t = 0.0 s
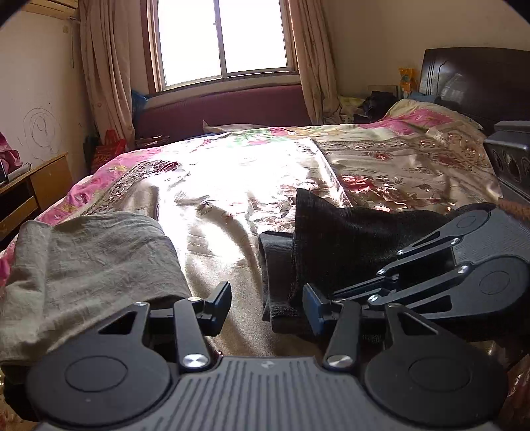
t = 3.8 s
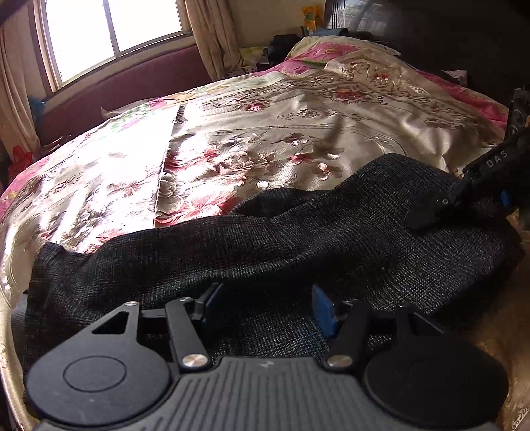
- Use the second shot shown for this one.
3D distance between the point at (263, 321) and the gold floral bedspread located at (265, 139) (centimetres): 31.9
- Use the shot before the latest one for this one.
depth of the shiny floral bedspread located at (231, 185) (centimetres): 52.4
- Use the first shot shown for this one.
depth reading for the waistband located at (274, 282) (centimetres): 22.5
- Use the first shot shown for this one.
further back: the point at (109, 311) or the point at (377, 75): point at (377, 75)
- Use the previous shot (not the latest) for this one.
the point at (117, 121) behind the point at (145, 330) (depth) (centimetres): 169.3
